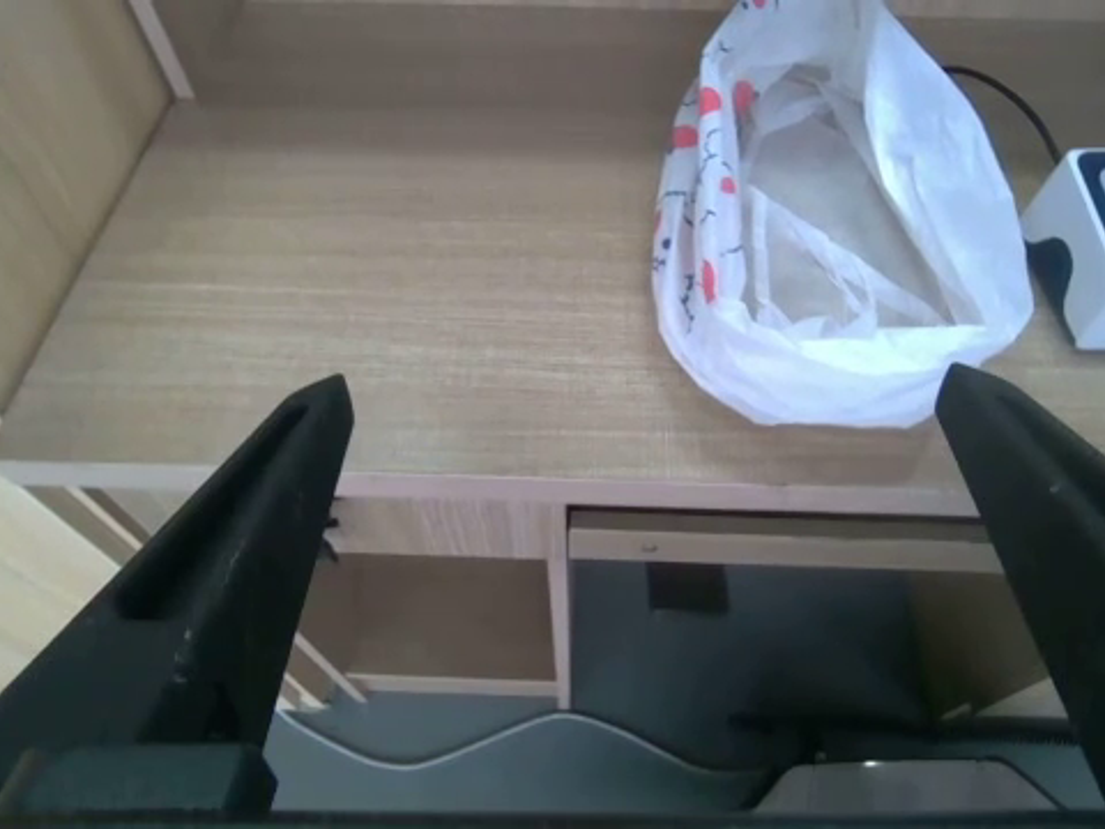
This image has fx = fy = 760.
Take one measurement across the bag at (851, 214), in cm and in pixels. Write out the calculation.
Real size: about 20.5 cm
Edge pixels: (657, 214), (1016, 214)
Apparent size = 1016 - 657 = 359 px
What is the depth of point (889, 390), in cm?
36.0
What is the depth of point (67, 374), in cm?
43.1
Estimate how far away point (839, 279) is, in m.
0.482
